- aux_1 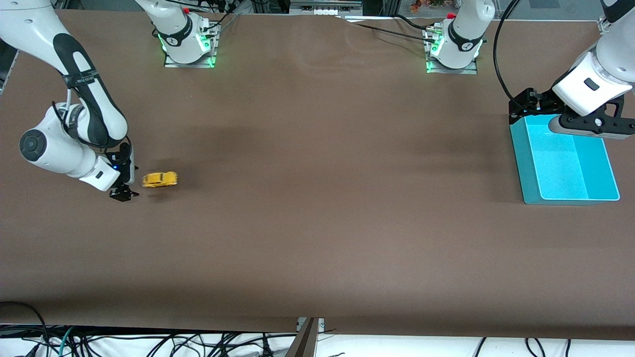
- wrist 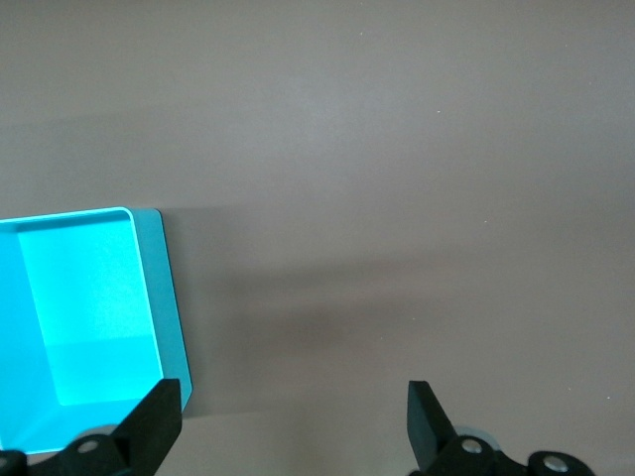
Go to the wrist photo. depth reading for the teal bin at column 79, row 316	23.7 inches.
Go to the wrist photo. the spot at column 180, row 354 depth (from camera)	23.2 inches.
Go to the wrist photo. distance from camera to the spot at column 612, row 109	21.2 inches.
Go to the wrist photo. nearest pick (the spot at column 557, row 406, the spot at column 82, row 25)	The spot at column 82, row 25.
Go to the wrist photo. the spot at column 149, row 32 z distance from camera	20.7 inches.
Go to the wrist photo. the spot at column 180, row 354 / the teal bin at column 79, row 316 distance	6.9 inches.
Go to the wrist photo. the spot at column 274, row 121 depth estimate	21.5 inches.
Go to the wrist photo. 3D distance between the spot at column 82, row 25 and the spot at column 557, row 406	36.0 inches.
